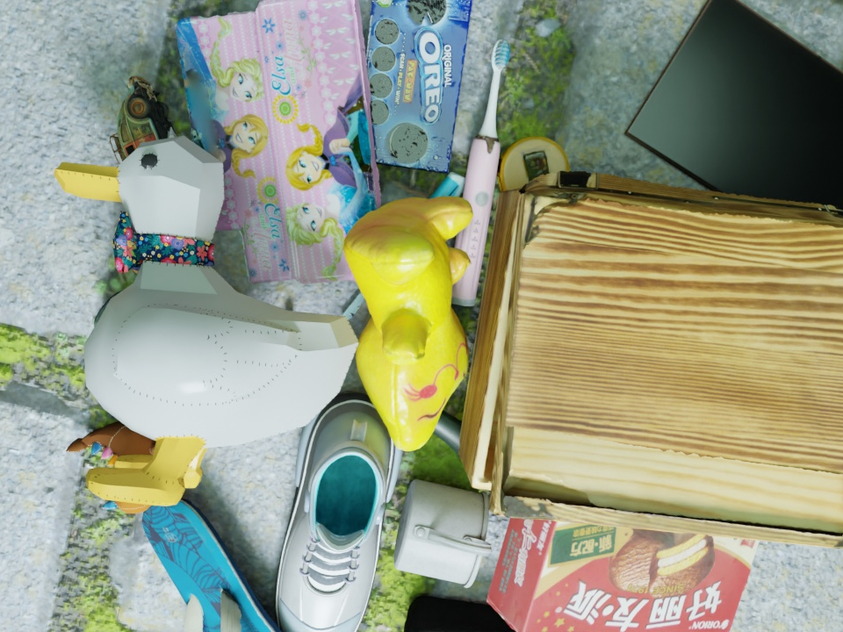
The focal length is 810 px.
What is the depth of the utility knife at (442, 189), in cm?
70.5
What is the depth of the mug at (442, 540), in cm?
69.9
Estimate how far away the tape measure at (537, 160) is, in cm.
68.9
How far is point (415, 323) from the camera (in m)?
0.590
